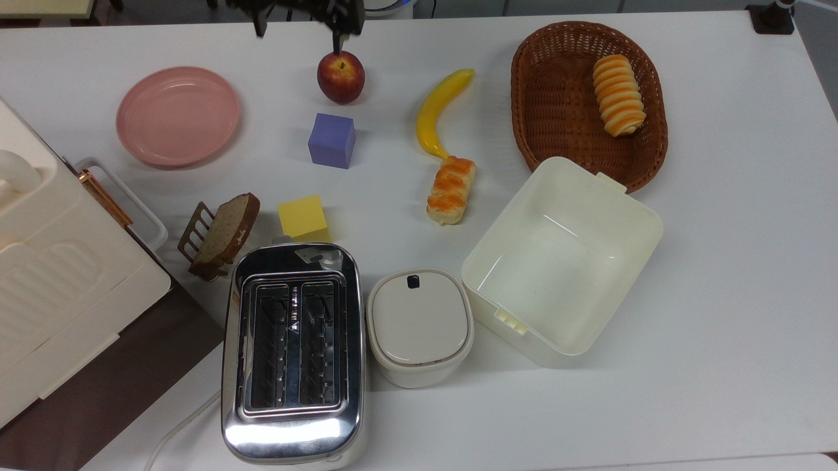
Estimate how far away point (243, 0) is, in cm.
64.4
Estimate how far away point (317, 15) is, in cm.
62.5
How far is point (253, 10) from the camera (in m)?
0.65
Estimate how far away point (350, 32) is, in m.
0.65
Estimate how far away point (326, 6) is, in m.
0.64
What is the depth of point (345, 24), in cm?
64.7
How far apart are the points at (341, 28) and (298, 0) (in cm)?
5.9
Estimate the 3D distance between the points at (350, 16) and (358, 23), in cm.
1.7
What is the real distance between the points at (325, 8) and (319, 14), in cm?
2.0
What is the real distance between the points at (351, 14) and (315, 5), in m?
0.04
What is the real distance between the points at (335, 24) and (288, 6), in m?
0.05
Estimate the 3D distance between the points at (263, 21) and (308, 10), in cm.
8.7
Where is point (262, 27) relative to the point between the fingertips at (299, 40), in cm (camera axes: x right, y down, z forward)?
-4.1, -1.1, -1.4
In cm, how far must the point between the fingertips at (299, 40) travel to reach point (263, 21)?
4.5
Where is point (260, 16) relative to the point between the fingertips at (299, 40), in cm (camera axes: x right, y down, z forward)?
-3.9, -1.9, -2.5
